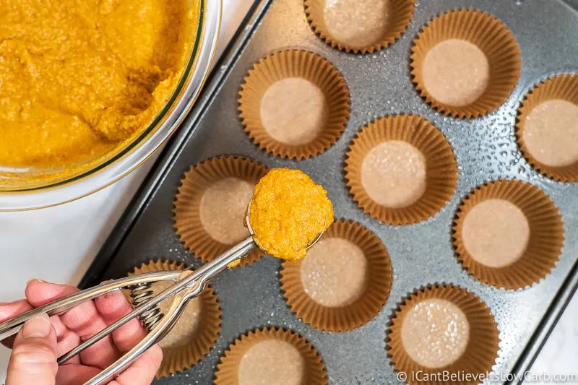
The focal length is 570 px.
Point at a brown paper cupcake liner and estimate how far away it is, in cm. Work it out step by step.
Pixel: (201, 334)
Edge pixels: (178, 263), (193, 364)
Span in the image = sqrt((193 - 178)**2 + (364 - 263)**2) = 102 px
Real span ~ 6.5 cm
Distance = focal length * real span / span in the image = 570 * 6.5 / 102 = 36.3 cm
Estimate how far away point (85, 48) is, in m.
0.32
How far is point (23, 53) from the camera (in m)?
0.32
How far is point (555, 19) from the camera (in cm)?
37.0
